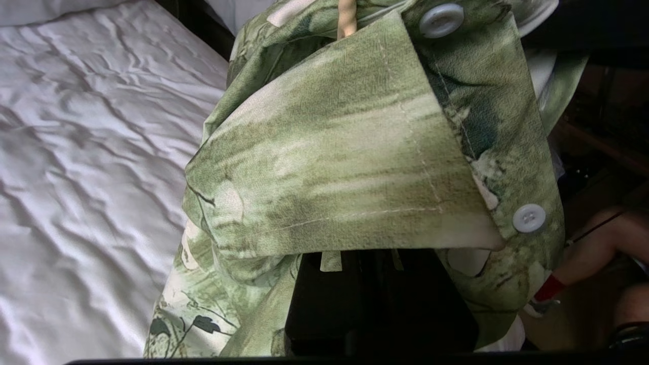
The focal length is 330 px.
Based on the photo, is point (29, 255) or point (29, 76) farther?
point (29, 76)

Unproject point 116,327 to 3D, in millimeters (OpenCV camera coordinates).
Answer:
(-211, 143, 327)

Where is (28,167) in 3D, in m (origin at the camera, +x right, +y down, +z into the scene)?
(-0.388, -0.025, 0.422)

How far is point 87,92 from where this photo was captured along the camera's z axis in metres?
0.563

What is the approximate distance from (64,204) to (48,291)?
120mm

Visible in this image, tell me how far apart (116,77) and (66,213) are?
336 millimetres

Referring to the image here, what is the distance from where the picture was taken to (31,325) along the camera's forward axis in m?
0.307

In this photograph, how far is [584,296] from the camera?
1239 millimetres

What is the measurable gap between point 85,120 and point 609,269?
159.9 cm

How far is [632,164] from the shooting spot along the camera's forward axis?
73.9 centimetres

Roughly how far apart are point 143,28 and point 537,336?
1592 mm

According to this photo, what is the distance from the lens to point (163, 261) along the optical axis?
1.294ft

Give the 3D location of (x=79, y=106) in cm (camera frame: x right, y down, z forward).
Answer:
(-40.3, -13.1, 52.9)

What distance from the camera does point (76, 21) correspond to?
705mm

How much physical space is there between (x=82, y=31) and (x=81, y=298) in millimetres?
626

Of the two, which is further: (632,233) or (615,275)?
(615,275)

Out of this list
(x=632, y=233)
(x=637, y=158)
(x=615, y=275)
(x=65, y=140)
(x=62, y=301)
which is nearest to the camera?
(x=62, y=301)

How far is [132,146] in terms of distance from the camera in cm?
50.8

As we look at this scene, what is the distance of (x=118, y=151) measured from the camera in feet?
1.611

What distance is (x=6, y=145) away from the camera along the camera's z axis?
430mm

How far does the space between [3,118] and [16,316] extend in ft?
1.057

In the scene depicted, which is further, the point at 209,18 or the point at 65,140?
the point at 209,18

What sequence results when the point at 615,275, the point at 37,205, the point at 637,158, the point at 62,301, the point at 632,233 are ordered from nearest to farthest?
the point at 62,301 < the point at 37,205 < the point at 637,158 < the point at 632,233 < the point at 615,275
